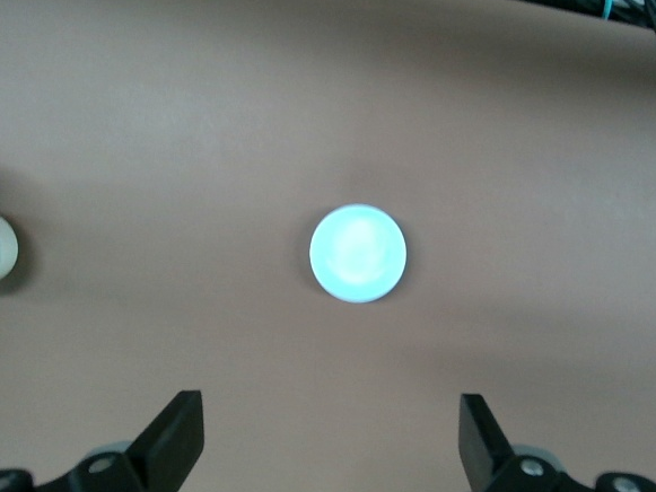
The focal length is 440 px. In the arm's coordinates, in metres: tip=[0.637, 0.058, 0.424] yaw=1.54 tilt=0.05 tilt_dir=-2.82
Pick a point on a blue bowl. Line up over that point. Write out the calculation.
Blue bowl: at (358, 253)
Where the gripper would land: (358, 265)
Offset right in the image ≈ 0.000 m
Offset up in the image ≈ 0.017 m
Image right, in the arm's axes = (cos(yaw), sin(yaw)) = (cos(1.54), sin(1.54)) = (0.031, 1.000)
Image up, in the arm's axes = (-sin(yaw), cos(yaw)) = (-1.000, 0.031)
Move = offset right × image right + offset up × image up = 0.000 × (0.031, 1.000) + 0.017 × (-1.000, 0.031) = (-0.017, 0.001) m
Goal = tip + move = (0.637, 0.058) + (-0.017, 0.001) = (0.620, 0.059) m
Length of the move = √((-0.017)² + 0.001²) = 0.017 m
Lined up before moving (within 0.02 m)? 0.017 < 0.02, so yes
